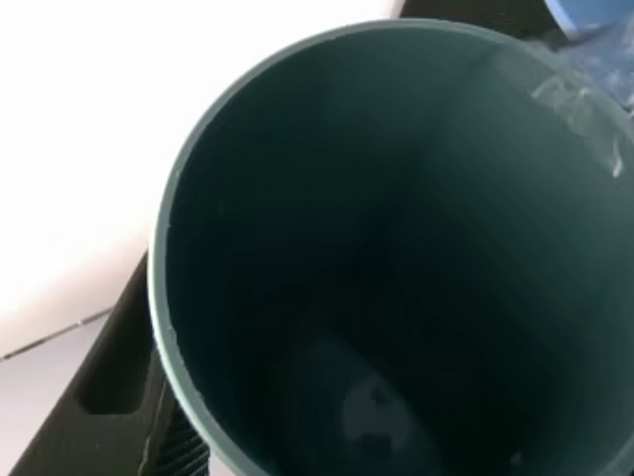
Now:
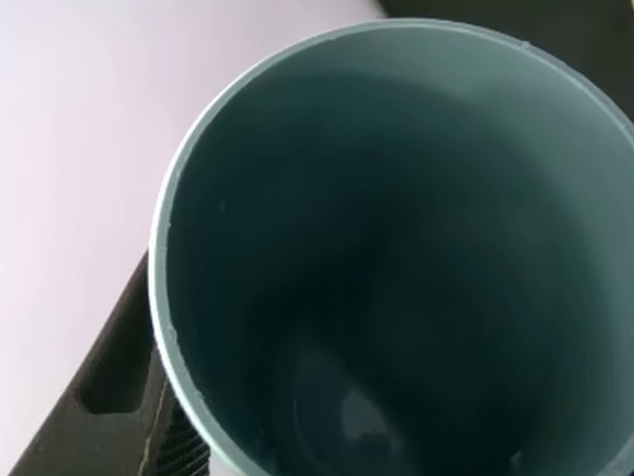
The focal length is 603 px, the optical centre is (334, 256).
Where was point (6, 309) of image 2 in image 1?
out of view
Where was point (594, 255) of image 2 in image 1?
on the gripper
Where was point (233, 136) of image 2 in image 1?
on the gripper
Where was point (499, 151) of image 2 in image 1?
on the gripper
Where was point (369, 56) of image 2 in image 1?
on the gripper
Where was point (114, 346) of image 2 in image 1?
on the gripper
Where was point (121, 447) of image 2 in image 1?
on the gripper
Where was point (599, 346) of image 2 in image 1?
on the gripper
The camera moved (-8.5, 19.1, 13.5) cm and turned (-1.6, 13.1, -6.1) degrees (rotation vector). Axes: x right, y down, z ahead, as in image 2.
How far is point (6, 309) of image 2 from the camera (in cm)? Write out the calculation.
In image 1: out of view, so can't triangulate
Depth by eye ≈ 36.5 cm
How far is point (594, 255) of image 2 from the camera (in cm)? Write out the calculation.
In image 1: it moves with the camera, so can't triangulate
Depth by eye ≈ 9.5 cm
